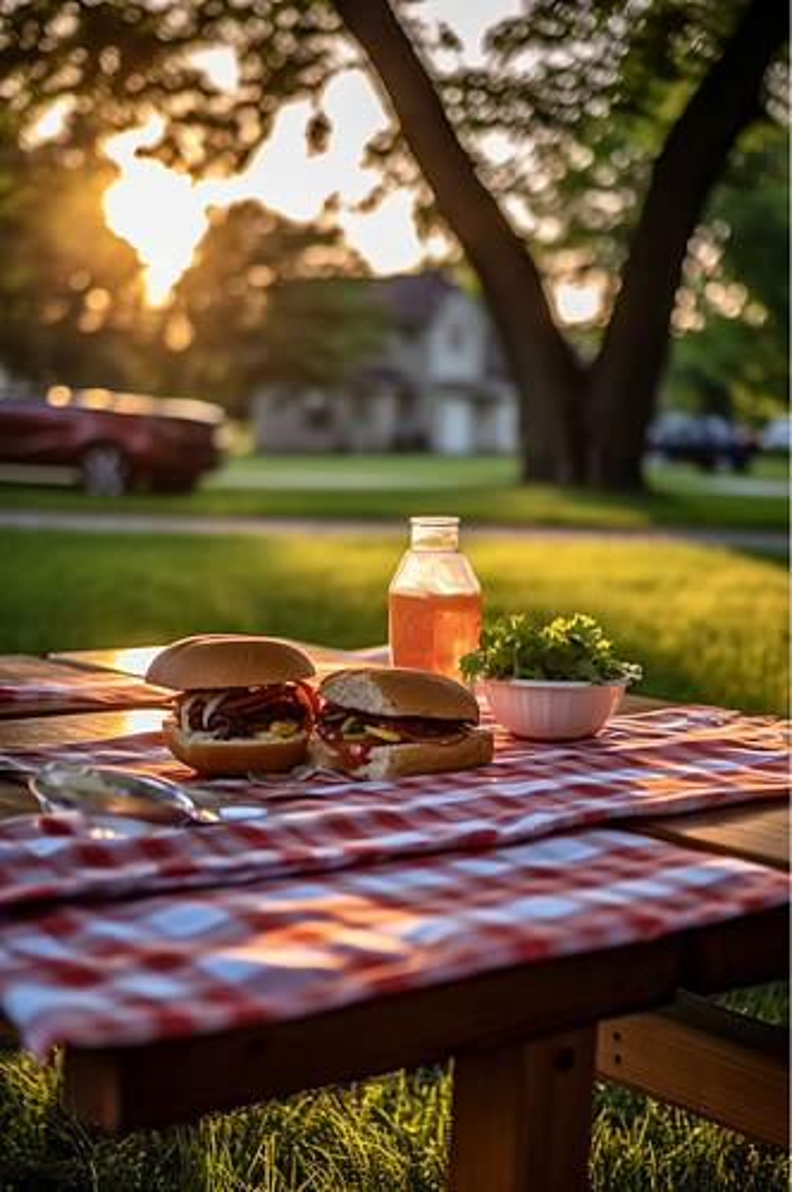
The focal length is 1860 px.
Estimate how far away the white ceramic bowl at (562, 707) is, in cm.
213.5
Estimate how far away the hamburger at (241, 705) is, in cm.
195.6
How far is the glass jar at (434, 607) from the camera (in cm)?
242.4
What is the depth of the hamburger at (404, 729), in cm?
195.4
